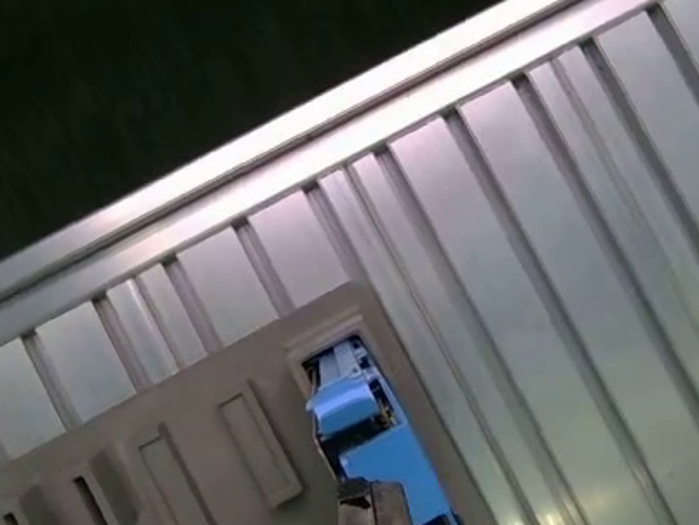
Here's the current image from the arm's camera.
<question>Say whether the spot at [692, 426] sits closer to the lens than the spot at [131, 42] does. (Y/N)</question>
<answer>Y</answer>
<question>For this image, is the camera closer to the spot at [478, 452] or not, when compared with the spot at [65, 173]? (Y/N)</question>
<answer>Y</answer>
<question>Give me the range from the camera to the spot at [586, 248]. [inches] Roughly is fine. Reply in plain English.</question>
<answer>Its depth is about 14 inches.</answer>
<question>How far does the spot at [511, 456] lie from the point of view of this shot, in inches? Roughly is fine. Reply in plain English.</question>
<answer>Looks like 14 inches.</answer>
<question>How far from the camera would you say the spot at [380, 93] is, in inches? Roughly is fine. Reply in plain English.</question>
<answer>I'd say 14 inches.</answer>
